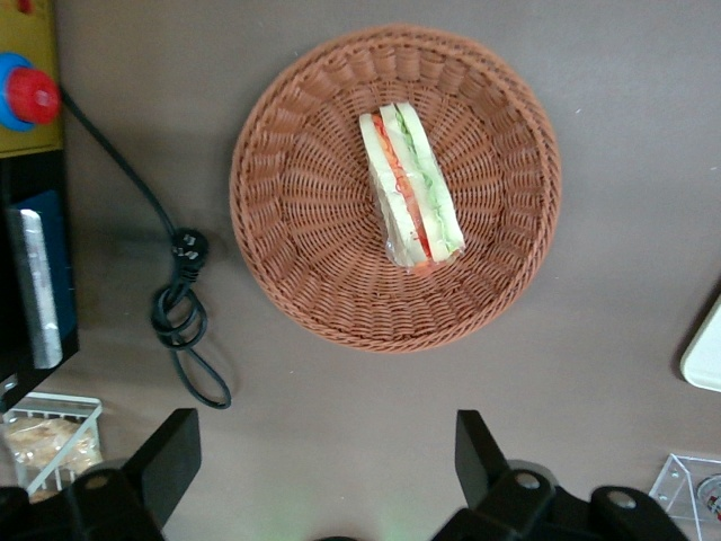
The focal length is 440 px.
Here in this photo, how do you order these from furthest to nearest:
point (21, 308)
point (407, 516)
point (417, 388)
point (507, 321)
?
1. point (407, 516)
2. point (417, 388)
3. point (507, 321)
4. point (21, 308)

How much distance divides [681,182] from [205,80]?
46.9 centimetres

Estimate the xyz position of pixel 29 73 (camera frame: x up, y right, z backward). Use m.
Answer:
(0.158, -0.259, -0.339)

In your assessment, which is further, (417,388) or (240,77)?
(417,388)

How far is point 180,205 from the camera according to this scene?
444 mm

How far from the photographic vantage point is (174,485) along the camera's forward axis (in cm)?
12.8

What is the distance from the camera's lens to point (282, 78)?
0.35m

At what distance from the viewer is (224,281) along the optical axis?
47.6cm

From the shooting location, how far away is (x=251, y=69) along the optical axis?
0.40 metres

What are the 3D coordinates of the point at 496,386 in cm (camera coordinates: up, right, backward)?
(-13.2, 15.9, -52.4)

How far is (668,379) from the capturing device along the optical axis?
0.52 meters

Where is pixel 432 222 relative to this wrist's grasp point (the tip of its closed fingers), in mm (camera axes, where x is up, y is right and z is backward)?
(94, 65, -174)

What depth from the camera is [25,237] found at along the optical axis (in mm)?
355

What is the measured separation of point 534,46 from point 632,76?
0.312 feet

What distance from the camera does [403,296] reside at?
46.8 centimetres

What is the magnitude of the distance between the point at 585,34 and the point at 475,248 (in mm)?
212

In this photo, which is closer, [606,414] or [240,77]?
[240,77]

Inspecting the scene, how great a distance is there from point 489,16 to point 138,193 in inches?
14.63

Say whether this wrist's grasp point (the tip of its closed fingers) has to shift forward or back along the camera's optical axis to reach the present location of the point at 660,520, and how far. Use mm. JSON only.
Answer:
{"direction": "back", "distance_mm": 73}

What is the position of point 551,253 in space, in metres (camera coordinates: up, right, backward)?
(0.025, 0.198, -0.459)

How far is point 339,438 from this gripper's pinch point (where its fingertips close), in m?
0.42

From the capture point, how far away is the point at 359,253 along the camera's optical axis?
45.0cm

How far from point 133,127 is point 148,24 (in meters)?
0.09

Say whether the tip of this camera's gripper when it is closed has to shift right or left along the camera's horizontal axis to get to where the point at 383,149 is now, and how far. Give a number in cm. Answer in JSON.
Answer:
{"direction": "right", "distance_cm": 2.9}

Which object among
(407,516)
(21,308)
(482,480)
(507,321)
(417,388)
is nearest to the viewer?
(482,480)

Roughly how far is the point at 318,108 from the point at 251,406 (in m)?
0.36

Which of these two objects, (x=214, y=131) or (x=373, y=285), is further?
(x=373, y=285)
